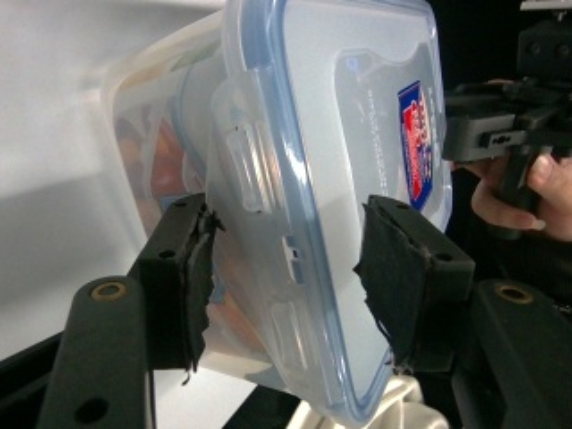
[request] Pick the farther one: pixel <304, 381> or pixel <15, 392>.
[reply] Pixel <304, 381> is farther.
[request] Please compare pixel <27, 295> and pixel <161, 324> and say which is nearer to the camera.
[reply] That would be pixel <161, 324>.
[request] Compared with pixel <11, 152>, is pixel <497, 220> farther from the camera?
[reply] yes
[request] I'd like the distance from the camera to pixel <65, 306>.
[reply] About 0.110 metres.
